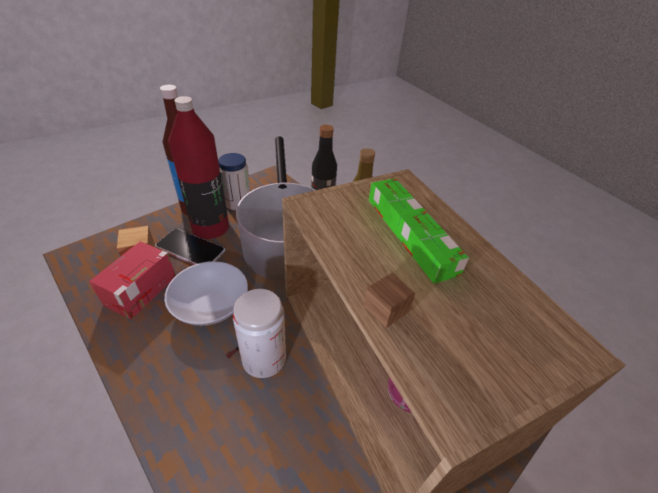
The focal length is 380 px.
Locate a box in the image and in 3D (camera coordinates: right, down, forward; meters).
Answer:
[133,279], at (-0.357, 0.061, 0.686)

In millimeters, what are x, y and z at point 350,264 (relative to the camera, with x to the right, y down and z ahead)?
(29, 25, 500)

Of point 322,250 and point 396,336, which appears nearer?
point 396,336

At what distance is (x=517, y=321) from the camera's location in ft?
1.467

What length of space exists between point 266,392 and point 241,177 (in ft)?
1.643

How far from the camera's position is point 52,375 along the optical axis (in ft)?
4.646

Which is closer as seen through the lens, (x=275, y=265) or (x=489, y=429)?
(x=489, y=429)

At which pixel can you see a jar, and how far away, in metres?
[234,178], 0.887 metres

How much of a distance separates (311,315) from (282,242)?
0.152 metres

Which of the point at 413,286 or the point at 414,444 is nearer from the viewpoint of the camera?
the point at 413,286

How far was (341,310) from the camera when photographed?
73.9 centimetres

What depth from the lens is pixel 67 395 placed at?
53.70 inches

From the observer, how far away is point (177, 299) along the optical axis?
725 millimetres

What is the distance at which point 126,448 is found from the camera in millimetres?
1250

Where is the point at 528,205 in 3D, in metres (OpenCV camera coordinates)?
(1.262, -0.258, 2.375)

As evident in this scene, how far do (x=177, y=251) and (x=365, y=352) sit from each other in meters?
0.469

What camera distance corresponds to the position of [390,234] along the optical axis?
0.548 m

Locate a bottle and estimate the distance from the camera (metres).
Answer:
[198,172], 0.755 metres

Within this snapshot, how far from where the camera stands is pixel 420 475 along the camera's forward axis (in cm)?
53.6

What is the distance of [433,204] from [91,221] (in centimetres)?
205.4
